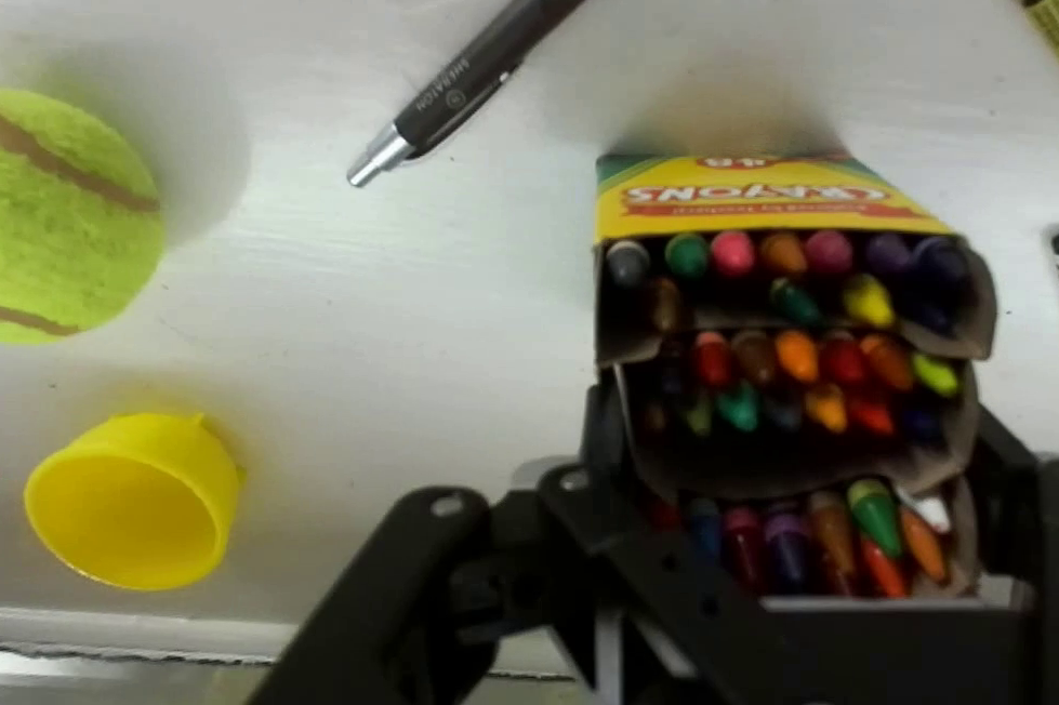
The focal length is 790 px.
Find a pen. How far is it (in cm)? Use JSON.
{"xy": [476, 74], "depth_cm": 20.8}
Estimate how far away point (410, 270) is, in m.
0.242
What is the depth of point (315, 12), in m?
0.204
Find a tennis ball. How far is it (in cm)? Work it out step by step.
Position in the image: (48, 205)
Edge pixels: (49, 98), (49, 341)
Size in pixels = 341 − 98 = 243 px
Physical size ≈ 5.9 cm
Distance from the camera = focal length × physical size ÷ size in pixels = 790 × 5.9 ÷ 243 = 19.2 cm
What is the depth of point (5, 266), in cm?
18.0
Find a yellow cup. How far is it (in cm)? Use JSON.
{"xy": [130, 497], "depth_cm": 26.6}
